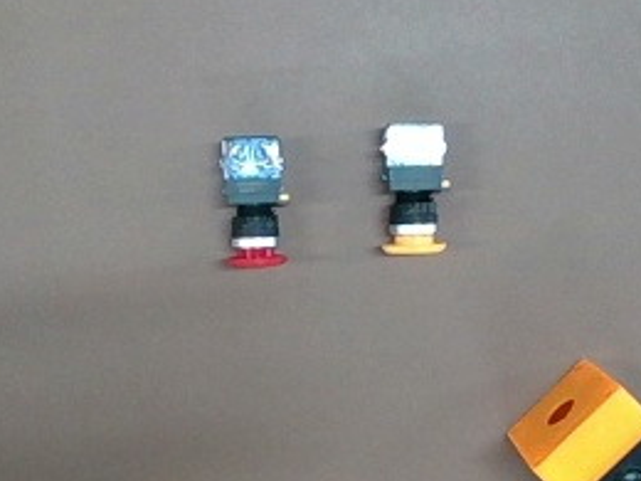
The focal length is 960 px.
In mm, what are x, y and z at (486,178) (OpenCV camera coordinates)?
(103, -37, 602)

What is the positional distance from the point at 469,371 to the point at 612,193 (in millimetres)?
142

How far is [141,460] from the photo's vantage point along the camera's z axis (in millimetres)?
617

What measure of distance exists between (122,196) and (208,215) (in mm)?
54

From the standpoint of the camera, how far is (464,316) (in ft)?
2.009

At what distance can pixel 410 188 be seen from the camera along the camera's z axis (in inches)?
22.77

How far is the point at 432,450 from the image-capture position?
0.623m

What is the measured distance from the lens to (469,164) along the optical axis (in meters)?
0.601

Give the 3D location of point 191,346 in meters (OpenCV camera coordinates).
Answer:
(-0.083, 0.069, 0.610)

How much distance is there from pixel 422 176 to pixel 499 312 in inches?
4.16

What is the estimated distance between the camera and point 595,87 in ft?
1.961

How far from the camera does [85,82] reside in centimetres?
58.8

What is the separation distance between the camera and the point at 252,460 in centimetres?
62.0

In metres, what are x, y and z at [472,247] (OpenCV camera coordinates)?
(0.095, 0.006, 0.607)

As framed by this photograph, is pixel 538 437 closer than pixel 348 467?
Yes

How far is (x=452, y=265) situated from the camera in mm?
608

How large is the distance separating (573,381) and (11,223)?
1.205ft

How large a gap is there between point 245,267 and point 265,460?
0.132m

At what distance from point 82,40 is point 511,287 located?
0.994 ft
